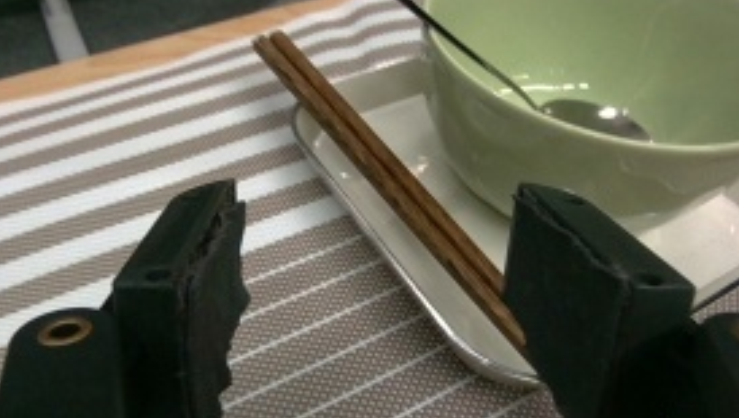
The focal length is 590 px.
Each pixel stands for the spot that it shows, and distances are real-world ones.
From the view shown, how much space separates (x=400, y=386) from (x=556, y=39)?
157 mm

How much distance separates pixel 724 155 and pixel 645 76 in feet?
0.314

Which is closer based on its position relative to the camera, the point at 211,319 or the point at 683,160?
the point at 211,319

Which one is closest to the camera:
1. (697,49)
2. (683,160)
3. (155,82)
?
(683,160)

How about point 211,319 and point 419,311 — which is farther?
point 419,311

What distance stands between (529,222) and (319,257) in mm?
120

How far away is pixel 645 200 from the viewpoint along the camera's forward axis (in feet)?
0.576

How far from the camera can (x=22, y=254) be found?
0.197m

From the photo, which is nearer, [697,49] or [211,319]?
[211,319]

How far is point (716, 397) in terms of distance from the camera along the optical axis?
0.213 feet

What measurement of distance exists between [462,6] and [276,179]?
3.82 inches

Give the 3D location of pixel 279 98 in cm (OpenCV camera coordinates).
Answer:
(-4.2, -5.1, 26.7)

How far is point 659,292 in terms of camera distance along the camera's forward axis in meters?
0.072

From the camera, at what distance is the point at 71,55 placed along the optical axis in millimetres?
1277

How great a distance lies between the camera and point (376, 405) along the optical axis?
171 mm

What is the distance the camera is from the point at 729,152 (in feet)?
0.513

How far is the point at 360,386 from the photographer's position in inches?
6.87

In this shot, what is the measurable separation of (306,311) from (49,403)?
13.6 cm

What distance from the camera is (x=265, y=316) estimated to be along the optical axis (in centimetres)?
18.8

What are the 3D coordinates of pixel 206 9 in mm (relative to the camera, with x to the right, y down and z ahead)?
(-429, -522, 1499)

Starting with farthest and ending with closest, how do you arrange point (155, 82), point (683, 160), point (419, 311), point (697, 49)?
point (155, 82)
point (697, 49)
point (419, 311)
point (683, 160)

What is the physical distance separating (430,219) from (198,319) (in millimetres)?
122

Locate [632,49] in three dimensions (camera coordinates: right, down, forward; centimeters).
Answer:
(10.4, -6.4, 24.2)
